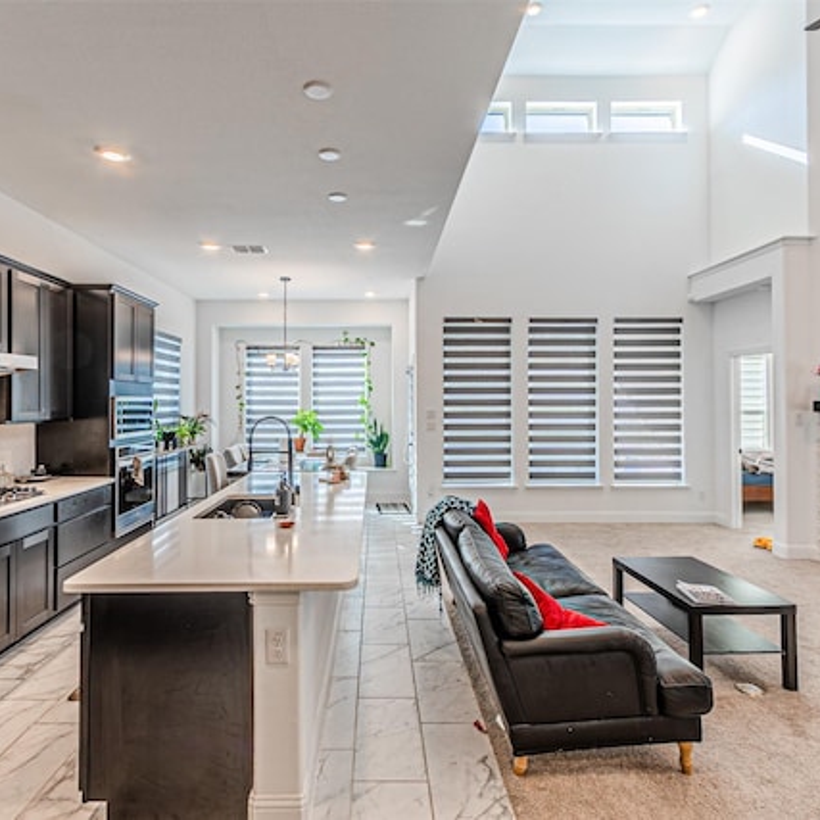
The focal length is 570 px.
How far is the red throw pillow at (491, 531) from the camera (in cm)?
354.1
